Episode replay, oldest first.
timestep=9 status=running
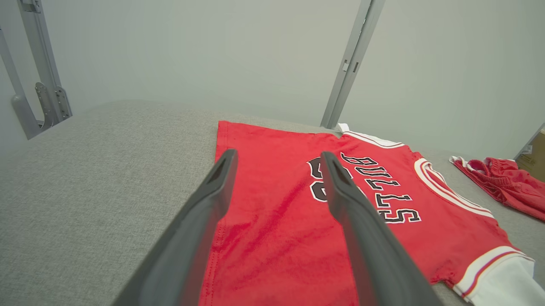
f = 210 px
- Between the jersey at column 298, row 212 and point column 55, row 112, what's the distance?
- 37.6 inches
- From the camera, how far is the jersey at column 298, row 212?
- 9.6 inches
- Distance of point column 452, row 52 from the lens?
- 29.4 inches
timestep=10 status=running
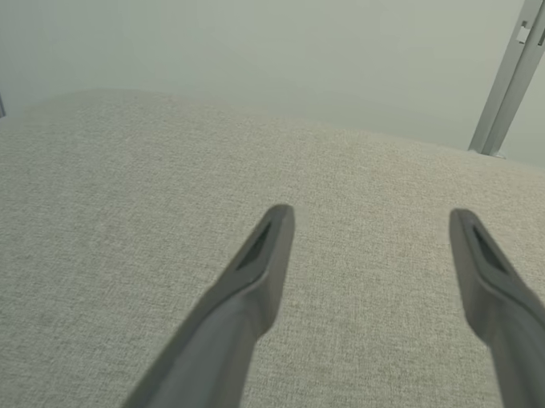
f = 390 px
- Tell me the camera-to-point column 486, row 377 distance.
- 7.6 inches
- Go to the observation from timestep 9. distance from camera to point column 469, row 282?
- 8.1 inches
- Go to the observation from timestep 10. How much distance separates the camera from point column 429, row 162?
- 15.7 inches
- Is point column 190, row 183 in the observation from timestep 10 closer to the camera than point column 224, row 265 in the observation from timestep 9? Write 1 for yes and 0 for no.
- 0
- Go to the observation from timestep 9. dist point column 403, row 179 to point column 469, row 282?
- 6.7 inches
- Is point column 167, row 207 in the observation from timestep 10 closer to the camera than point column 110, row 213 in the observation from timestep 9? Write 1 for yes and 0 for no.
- 0
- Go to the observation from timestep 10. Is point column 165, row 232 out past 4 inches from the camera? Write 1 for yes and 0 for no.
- 1
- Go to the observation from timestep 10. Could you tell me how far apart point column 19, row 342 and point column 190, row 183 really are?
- 6.1 inches
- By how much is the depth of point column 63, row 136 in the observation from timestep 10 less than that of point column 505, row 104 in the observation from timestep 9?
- 18.8 inches
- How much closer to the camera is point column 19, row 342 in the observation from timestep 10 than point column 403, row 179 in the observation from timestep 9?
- 5.1 inches
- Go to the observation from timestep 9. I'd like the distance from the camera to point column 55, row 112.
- 27.7 inches
